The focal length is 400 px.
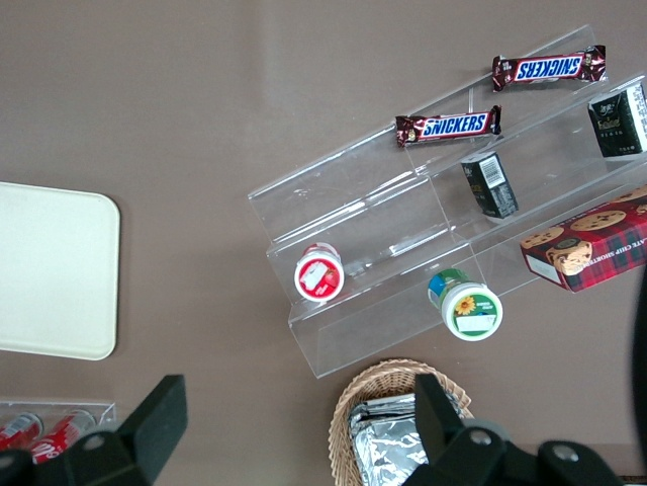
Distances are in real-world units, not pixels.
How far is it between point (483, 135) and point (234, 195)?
1.145ft

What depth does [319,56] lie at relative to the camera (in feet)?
1.787

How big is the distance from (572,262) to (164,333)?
54.7 centimetres

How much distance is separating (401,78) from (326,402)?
19.46 inches

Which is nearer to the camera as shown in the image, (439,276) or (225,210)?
(439,276)

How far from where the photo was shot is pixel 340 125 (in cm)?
55.7

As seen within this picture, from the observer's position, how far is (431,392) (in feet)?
0.406

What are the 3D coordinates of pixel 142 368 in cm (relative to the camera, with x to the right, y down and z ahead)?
(-29.1, 19.9, 62.6)

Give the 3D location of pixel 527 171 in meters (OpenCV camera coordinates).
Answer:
(0.277, -0.096, 0.565)

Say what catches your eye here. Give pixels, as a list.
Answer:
- cream rectangular tray [51, 268]

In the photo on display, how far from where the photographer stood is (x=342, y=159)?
562mm

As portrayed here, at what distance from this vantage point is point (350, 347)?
0.517 meters

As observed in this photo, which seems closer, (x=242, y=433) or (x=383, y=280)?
(x=383, y=280)

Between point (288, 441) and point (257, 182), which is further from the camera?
point (288, 441)

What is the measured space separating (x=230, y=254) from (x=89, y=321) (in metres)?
0.241

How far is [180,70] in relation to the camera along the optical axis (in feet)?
1.801

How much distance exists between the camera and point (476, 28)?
1.767ft

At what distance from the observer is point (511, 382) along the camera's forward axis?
62.2 centimetres
